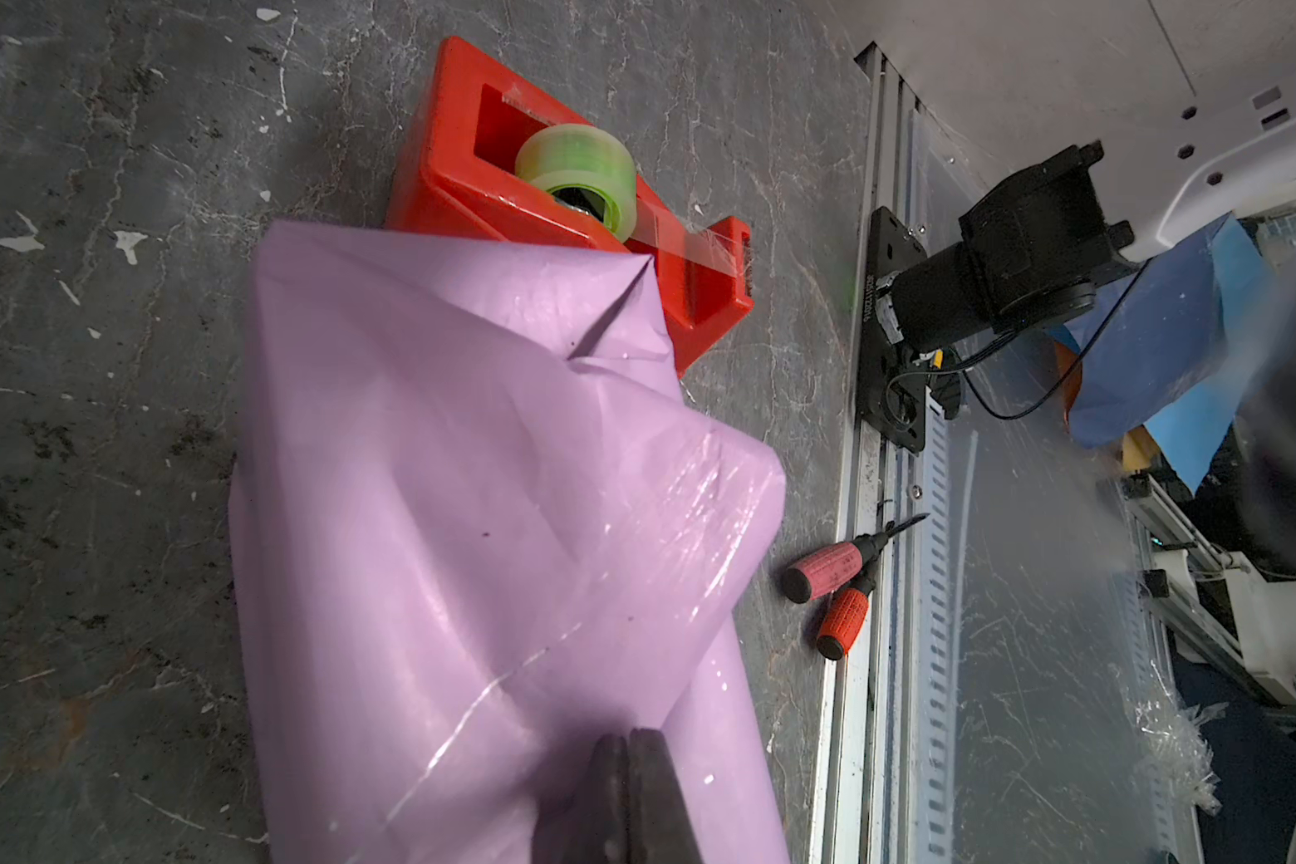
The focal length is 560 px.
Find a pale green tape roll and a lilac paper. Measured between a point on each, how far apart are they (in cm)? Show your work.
Pale green tape roll: pixel (572, 161), depth ≈ 20.0 cm
Lilac paper: pixel (506, 532), depth ≈ 8.7 cm
Gap in the image plane ≈ 10.9 cm
Depth gap = 20.0 - 8.7 = 11.3 cm
Distance = sqrt(gap in the image plane^2 + depth gap^2) = sqrt(10.9^2 + 11.3^2) = 15.7 cm
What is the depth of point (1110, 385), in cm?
60.4
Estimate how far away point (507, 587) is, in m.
0.088
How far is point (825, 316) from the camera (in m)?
0.407
